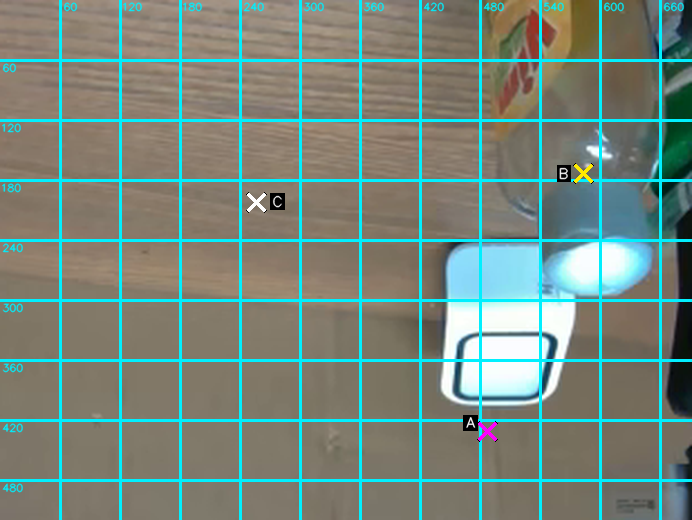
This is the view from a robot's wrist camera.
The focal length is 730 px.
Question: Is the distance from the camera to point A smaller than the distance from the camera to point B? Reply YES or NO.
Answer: NO.

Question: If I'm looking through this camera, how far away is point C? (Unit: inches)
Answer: 19.2 inches.

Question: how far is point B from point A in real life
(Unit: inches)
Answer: 18.6 inches.

